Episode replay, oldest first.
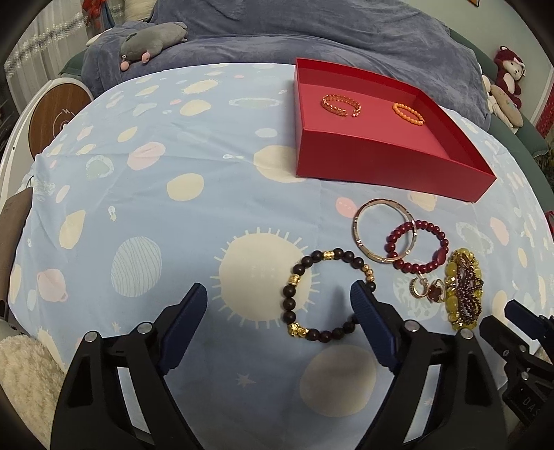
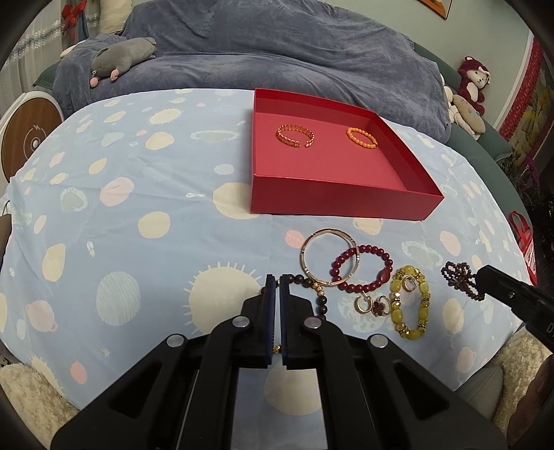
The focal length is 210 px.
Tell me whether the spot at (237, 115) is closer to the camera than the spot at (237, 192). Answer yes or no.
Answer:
no
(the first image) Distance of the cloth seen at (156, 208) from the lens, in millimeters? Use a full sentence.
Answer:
In camera coordinates, the cloth seen at (156, 208) has a depth of 158 mm.
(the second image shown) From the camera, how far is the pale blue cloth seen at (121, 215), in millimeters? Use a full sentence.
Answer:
The z-distance from the camera to the pale blue cloth seen at (121, 215) is 180 mm.
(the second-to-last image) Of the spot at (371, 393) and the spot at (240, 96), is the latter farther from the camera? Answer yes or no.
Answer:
yes
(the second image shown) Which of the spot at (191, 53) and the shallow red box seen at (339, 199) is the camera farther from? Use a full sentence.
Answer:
From the camera's viewpoint, the farther of the spot at (191, 53) and the shallow red box seen at (339, 199) is the spot at (191, 53).
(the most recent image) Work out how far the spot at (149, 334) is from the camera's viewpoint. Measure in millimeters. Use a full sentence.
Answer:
The camera sees the spot at (149, 334) at a depth of 125 mm.
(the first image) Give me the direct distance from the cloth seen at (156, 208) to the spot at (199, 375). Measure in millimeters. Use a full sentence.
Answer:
The distance from the cloth seen at (156, 208) to the spot at (199, 375) is 132 mm.
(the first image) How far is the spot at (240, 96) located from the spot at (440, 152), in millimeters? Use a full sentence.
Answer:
From the spot at (240, 96) to the spot at (440, 152) it is 309 mm.
